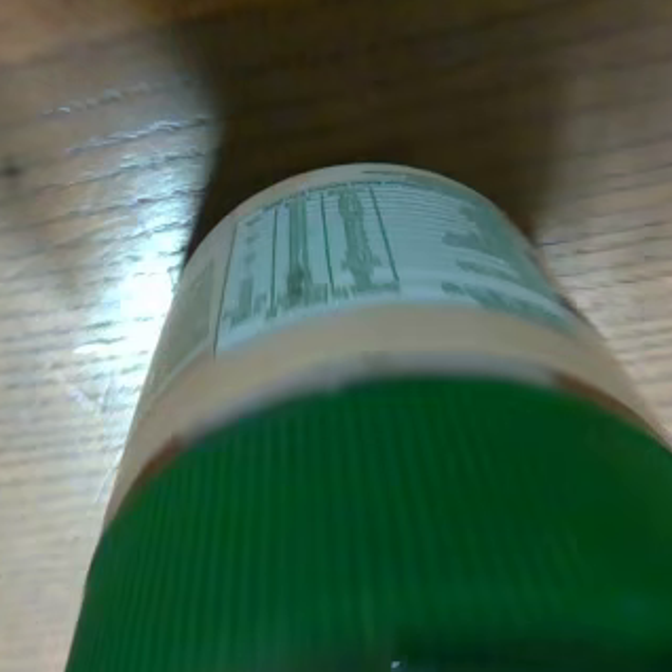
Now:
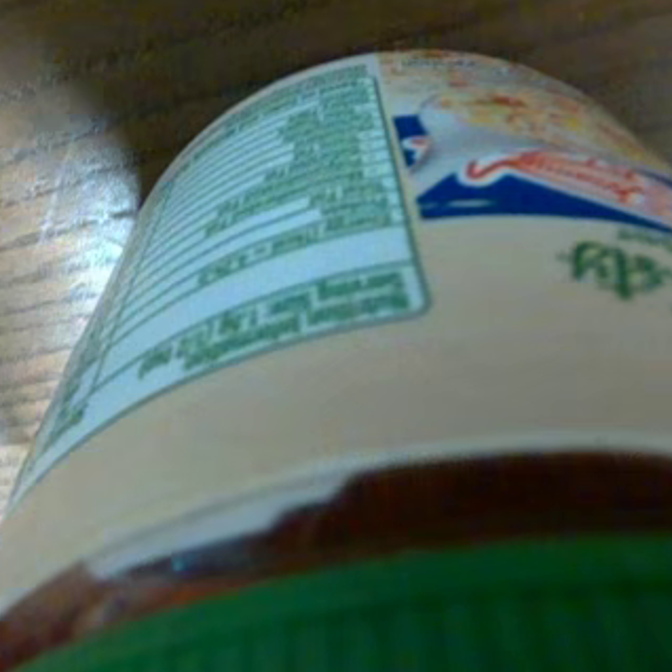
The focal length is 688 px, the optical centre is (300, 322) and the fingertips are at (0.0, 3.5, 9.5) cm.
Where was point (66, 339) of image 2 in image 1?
[89, 297]
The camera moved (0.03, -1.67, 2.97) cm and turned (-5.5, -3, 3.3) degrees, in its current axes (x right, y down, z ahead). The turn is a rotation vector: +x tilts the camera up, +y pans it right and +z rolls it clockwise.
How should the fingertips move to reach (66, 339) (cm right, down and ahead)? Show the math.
Same point in image 1: (89, 297)
Lens distortion: small
Corrected for the turn = (89, 297) rotated by (5.5, 3, -3.3) degrees = (123, 242)
Shift in y = 242 − 339 = -97 px
Pixels from centre = 242 − 322 = -80 px
Depth = (focal length × move down − pixels from centre × move ahead) / shift = (688 × (-1.67) − (-80) × 2.97) / (-97) = (-1148.96 − (-237.6)) / (-97) = -911.36 / (-97) = 9.4 cm
Right of the camera = (x − centre x) × depth / focal length = (66 − 300) × 9.4 / 688 = -3.2 cm
Down from the camera = (y − centre y) × depth / focal length = (339 − 322) × 9.4 / 688 = 0.2 cm
Offset = (right, down, depth) − fingertips = (-3.2, 0.2, 9.4) − (0.0, 3.5, 9.5) = (-3.2, -3.3, -0.1) cm
Between the fingers? no
